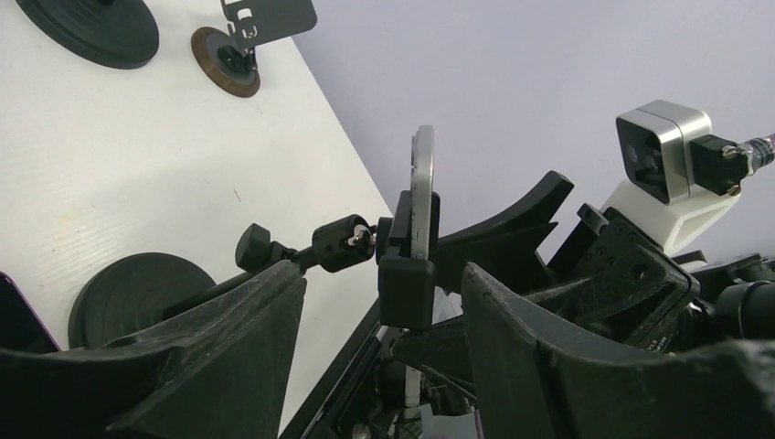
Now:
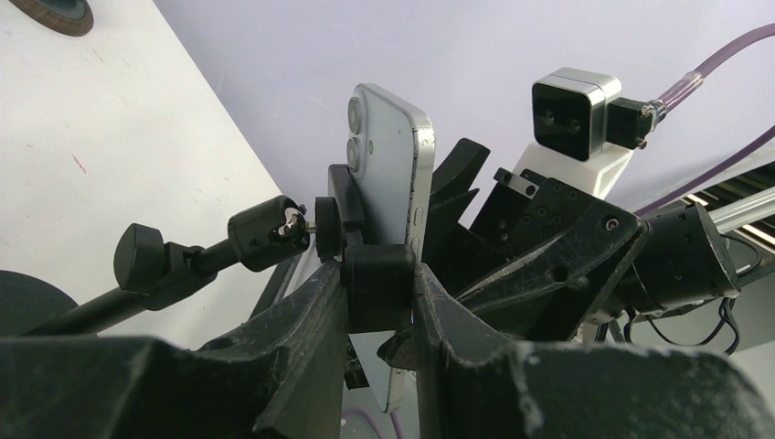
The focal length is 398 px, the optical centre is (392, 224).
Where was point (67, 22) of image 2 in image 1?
[242, 88]
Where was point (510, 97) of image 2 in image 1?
hidden
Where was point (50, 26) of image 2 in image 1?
[231, 92]
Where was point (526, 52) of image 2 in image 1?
[657, 86]
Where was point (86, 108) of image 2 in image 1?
[246, 152]
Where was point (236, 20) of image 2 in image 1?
[368, 72]
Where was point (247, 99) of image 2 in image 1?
[373, 138]
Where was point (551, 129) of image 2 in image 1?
moved
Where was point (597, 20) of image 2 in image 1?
[753, 45]
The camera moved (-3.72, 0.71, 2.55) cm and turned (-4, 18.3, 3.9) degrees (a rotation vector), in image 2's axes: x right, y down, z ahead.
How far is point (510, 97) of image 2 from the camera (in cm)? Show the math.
Same point in image 1: hidden, so can't triangulate
Estimated depth: about 64.5 cm
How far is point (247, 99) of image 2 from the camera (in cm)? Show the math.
Same point in image 1: (373, 138)
Lens distortion: small
Without the rotation = (373, 138) rotated by (4, -18.3, -3.9) degrees = (230, 107)
Disparity in x = 230 - 247 = -17 px
Pixels from centre = 230 - 392 = -162 px
Depth = (focal length * move right - pixels from centre * move ahead) / disparity = (398 * (-3.72) - (-162) * 2.55) / (-17) = (-1480.56 - (-413.1)) / (-17) = -1067.46 / (-17) = 62.8 cm
